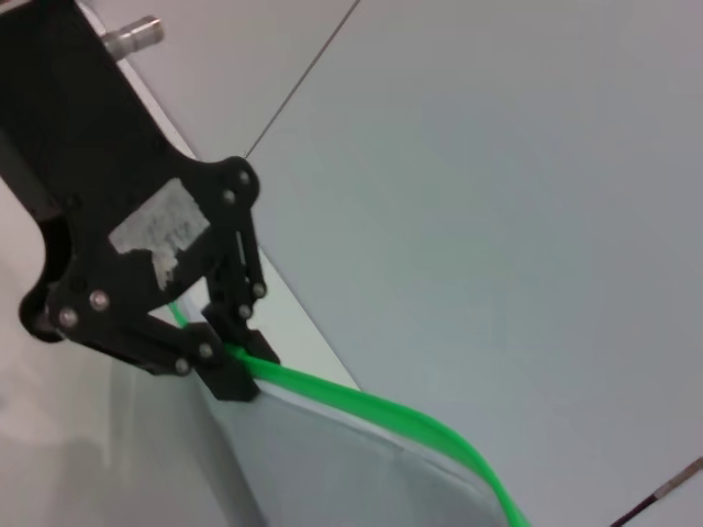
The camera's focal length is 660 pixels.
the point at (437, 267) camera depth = 48.2 centimeters
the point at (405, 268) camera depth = 50.0 centimeters
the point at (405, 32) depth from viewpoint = 48.9 centimeters
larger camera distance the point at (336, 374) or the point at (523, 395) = the point at (336, 374)
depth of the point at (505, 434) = 45.2 centimeters
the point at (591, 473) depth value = 41.5 centimeters
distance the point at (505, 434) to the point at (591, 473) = 6.0 centimeters
